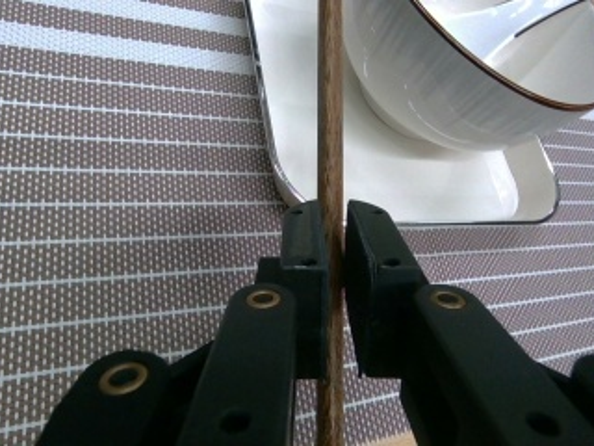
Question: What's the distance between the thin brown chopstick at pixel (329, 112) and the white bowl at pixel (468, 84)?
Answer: 5.6 centimeters

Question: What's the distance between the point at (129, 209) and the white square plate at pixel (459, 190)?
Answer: 14.8 centimeters

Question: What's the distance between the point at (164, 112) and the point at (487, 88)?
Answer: 11.5 centimeters

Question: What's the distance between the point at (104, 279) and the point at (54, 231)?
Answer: 2.2 centimeters

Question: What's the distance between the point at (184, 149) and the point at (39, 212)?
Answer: 5.3 centimeters

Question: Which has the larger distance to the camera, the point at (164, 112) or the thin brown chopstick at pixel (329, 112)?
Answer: the point at (164, 112)

